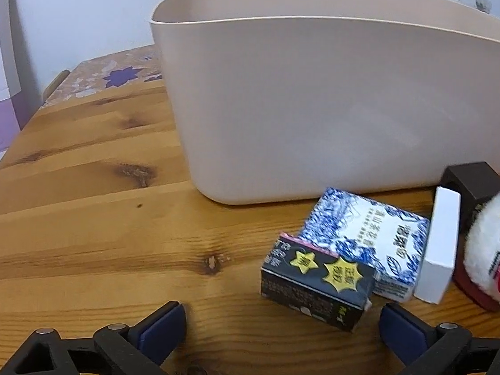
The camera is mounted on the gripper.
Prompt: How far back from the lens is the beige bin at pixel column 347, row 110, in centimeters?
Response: 15.6 cm or so.

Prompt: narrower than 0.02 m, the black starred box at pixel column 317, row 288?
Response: No.

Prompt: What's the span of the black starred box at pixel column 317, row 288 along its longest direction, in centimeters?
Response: I'd guess 5.2 cm.

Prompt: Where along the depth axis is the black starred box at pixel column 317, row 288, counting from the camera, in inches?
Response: It's 5.7 in away.

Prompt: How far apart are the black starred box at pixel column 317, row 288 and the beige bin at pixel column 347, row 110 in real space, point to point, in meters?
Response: 0.088 m or so.

